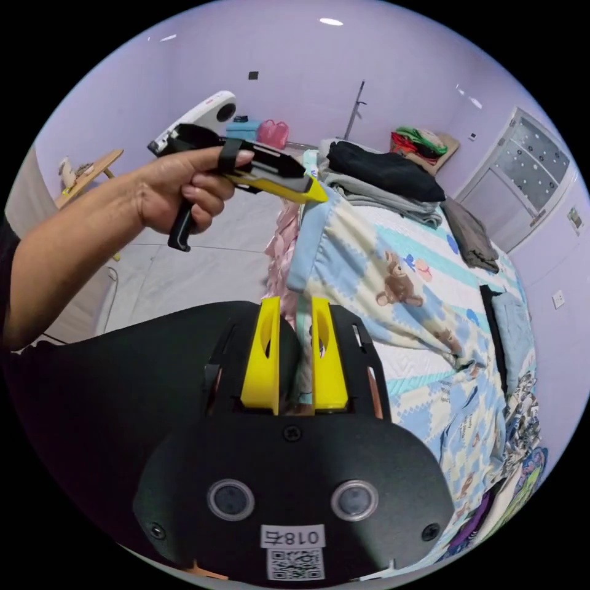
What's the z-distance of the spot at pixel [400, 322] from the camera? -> 20.7 centimetres
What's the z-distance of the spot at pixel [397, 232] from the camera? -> 30.0 centimetres
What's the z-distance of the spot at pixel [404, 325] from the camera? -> 20.7 centimetres
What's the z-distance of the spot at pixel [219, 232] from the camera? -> 91.2 centimetres
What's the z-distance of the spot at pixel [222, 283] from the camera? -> 79.7 centimetres
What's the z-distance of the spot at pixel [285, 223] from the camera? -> 40.7 centimetres
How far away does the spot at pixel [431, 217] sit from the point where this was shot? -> 34.1 centimetres
